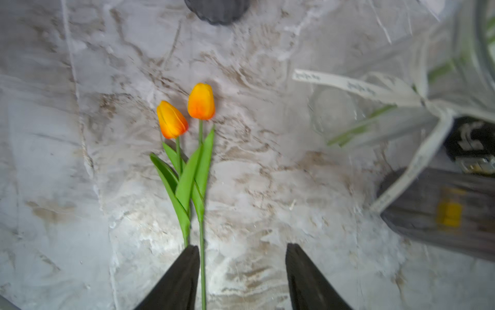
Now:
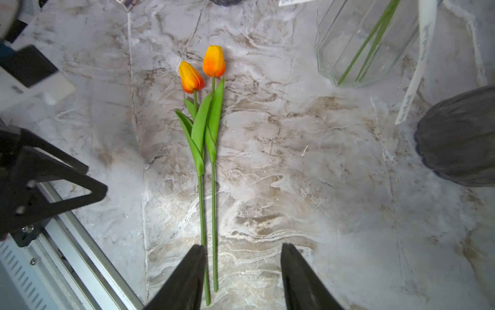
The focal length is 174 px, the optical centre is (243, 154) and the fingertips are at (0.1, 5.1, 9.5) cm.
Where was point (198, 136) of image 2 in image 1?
[184, 194]
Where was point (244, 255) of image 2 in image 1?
[234, 309]
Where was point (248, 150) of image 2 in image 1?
[238, 205]
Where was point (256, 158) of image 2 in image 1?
[247, 212]
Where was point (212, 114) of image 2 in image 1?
[200, 167]
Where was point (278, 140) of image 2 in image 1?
[269, 194]
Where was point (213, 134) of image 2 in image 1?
[201, 190]
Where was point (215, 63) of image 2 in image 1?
[205, 109]
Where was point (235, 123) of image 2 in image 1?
[224, 174]
